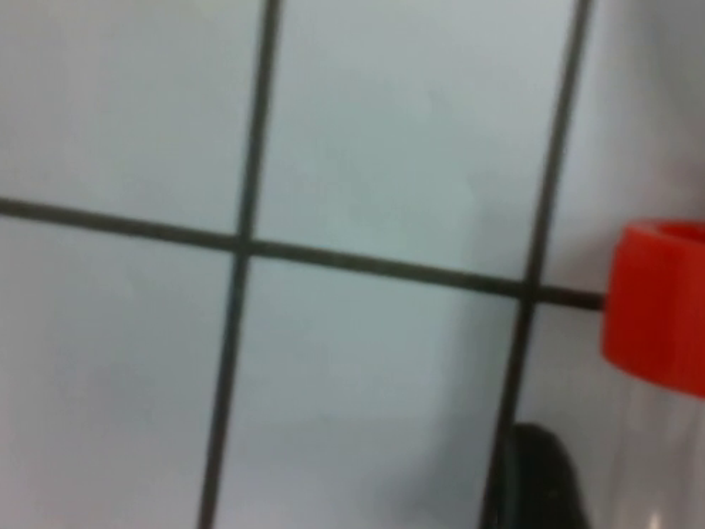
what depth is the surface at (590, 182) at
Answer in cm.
11.2 cm
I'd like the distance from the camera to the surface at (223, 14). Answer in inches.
4.3 in
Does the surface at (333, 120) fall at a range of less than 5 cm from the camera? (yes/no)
no
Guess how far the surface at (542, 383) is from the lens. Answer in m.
0.117 m
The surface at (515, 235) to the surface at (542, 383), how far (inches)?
0.8 in
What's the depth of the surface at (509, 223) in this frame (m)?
0.113 m
